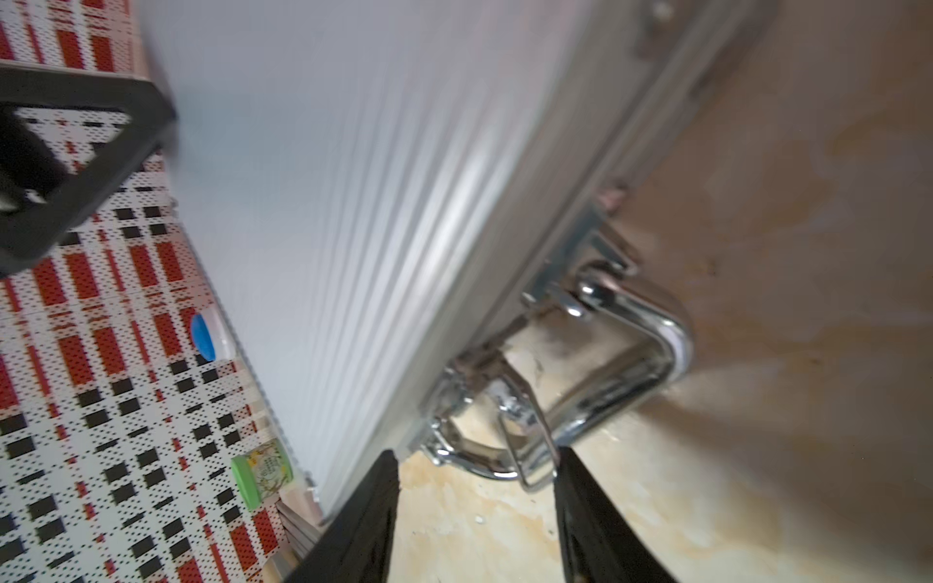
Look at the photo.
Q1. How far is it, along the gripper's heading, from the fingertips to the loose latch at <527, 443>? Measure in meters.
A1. The remaining forward travel before the fingers are even with the loose latch at <527, 443> is 0.02 m.

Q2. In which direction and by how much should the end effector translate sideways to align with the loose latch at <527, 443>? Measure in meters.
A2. Relative to the jaws, the side-to-side position of the loose latch at <527, 443> is 0.02 m to the right.

